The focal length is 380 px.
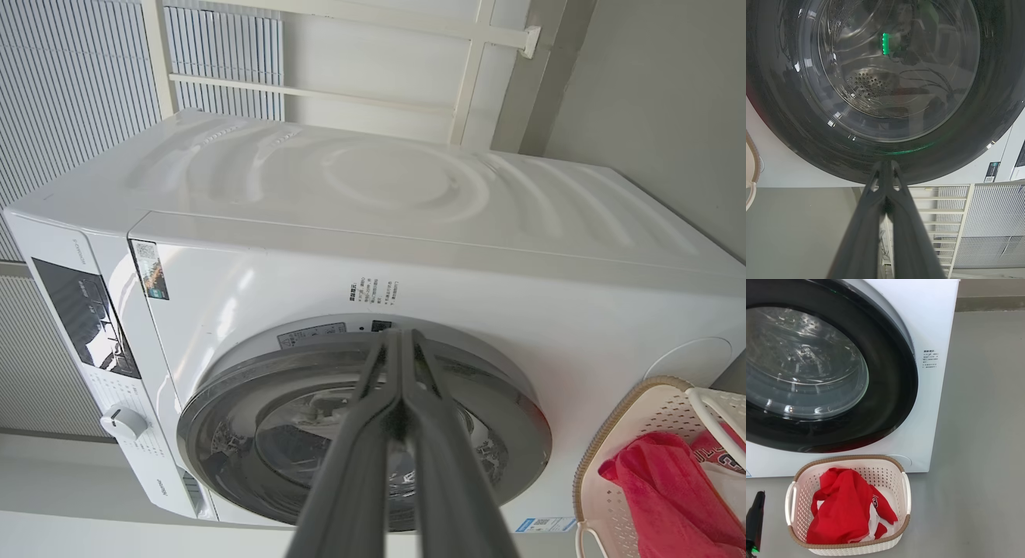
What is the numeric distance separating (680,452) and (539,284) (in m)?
0.28

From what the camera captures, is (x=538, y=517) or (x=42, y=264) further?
(x=538, y=517)

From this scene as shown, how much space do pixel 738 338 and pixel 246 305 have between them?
0.56m

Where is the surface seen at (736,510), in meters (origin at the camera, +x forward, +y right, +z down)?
(0.347, 0.379, 0.241)

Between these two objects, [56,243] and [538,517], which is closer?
[56,243]

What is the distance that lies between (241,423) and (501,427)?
31.2cm

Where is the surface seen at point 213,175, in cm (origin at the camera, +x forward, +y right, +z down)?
(49.8, -20.1, -13.0)

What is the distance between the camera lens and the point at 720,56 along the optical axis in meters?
0.53

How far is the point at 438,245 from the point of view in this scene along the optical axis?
0.41 m

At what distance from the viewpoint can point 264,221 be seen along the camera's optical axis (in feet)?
1.36

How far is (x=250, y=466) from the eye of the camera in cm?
51.9

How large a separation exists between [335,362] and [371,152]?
0.39 metres

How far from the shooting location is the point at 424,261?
380mm

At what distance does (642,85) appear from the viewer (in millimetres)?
709

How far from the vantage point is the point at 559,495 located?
0.58 meters

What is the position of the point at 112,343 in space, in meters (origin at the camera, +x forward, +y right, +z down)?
(0.437, -0.296, 0.074)

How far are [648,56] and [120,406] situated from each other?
1.04 metres

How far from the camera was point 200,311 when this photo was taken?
0.40 meters

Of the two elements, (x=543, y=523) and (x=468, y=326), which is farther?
(x=543, y=523)

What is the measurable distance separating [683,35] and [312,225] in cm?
70.0

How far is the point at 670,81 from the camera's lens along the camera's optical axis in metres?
0.64
